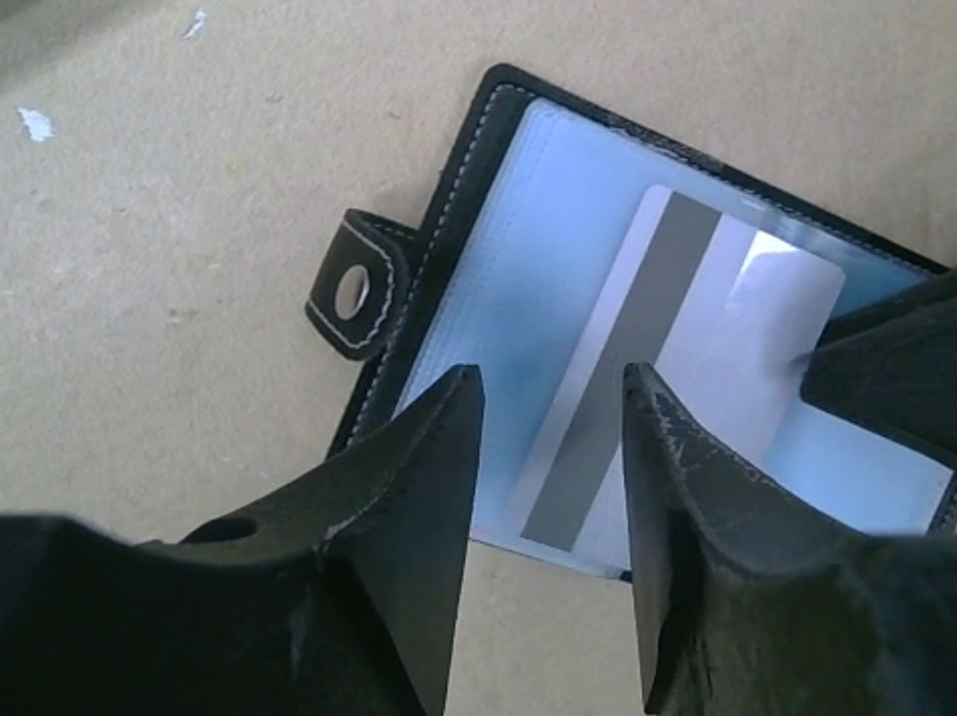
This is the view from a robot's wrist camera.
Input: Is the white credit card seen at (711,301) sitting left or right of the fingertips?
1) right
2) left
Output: 1)
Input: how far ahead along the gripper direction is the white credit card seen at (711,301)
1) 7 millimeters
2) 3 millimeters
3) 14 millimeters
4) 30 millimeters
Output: 4)
